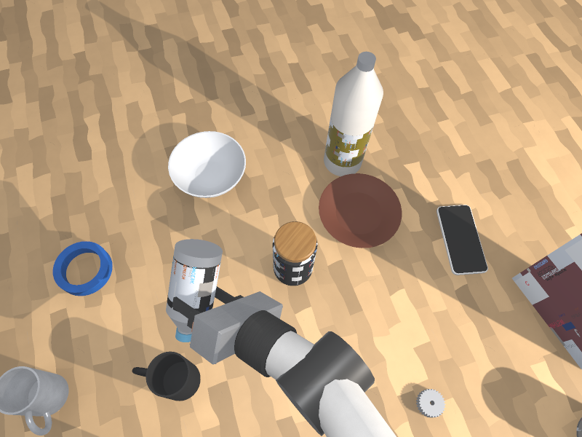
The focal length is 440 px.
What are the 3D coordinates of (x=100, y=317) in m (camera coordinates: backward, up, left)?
(-0.851, -0.191, 0.368)

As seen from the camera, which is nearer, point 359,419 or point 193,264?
point 359,419

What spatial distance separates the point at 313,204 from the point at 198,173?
10.54 inches

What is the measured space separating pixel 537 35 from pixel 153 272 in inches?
46.11

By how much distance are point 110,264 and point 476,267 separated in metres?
0.742

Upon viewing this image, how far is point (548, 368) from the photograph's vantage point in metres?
0.831

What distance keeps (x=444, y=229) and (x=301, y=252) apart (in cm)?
35.9

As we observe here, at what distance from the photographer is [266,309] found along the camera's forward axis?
0.628m

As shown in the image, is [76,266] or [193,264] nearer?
[193,264]

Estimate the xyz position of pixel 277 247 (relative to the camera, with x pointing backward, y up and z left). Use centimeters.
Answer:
(-76.3, -5.1, 2.3)

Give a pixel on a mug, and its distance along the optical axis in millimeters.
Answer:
[171, 376], 805 millimeters

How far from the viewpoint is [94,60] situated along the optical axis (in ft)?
3.705

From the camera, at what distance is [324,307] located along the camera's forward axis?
0.870 m

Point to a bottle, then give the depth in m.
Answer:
[353,116], 0.809 m

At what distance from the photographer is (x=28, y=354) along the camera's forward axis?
81.9cm

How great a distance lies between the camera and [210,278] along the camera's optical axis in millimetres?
644

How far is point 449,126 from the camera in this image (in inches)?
42.00

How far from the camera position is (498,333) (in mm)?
856
